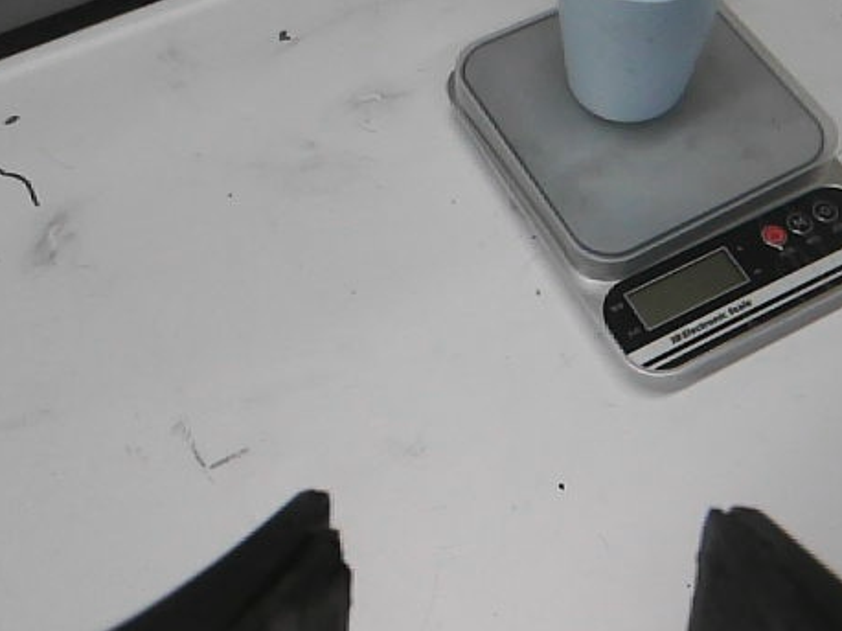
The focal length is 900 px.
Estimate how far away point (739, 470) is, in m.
0.385
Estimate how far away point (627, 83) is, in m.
0.393
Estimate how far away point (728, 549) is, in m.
0.110
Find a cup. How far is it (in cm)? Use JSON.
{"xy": [635, 11], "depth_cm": 34.9}
